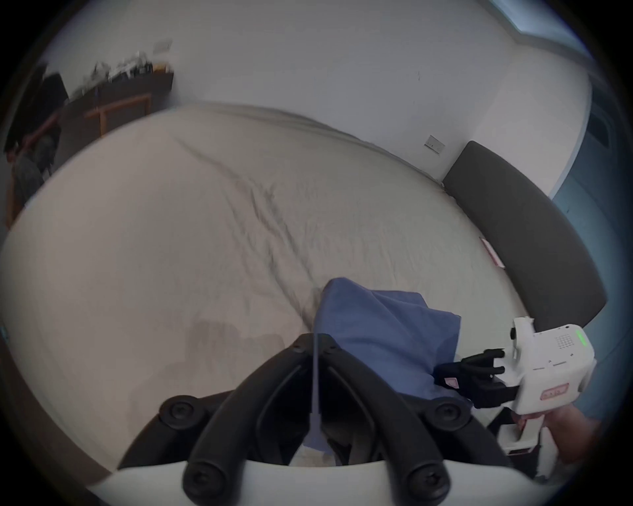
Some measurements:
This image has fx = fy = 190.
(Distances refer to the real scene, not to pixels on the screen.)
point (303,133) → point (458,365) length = 91.0 cm
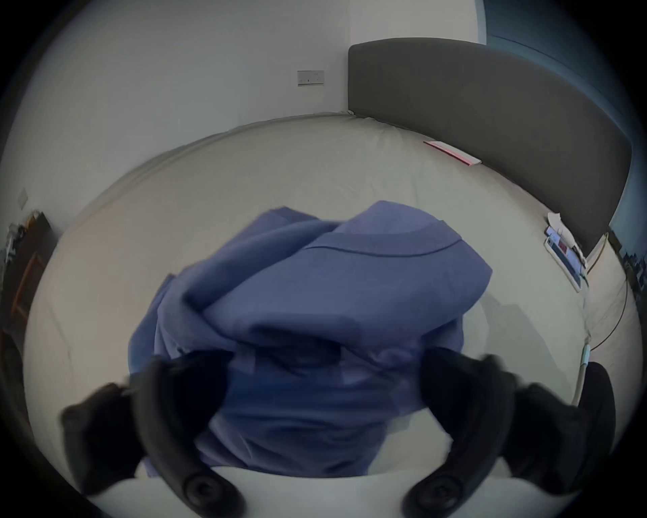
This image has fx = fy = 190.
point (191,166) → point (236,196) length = 34.4 cm
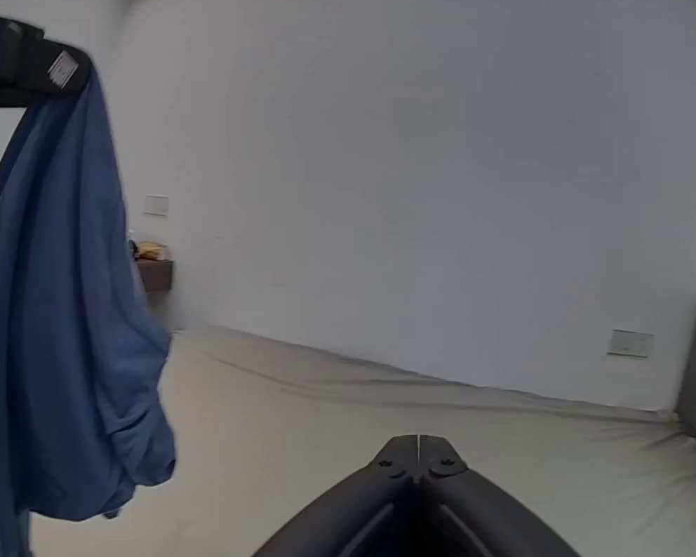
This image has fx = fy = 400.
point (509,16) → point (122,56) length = 218.2 cm
